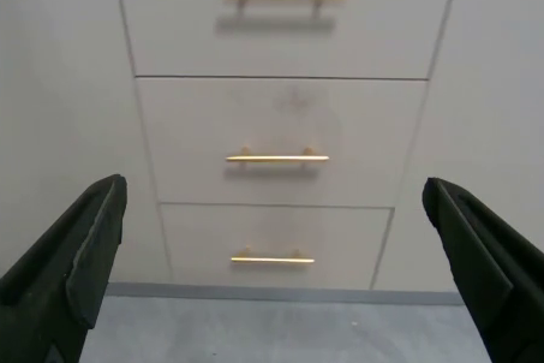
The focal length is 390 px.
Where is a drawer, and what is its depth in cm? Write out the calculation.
Position in the image: (364, 35)
Endpoints: (129, 30), (437, 30)
Size in pixels = 437 - 129 = 308 px
True size ≈ 40.2 cm
Depth = focal length × true size / size in pixels = 390 × 40.2 / 308 = 50.9 cm
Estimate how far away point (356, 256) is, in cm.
78.0
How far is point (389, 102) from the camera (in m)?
0.571
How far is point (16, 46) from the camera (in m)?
0.529
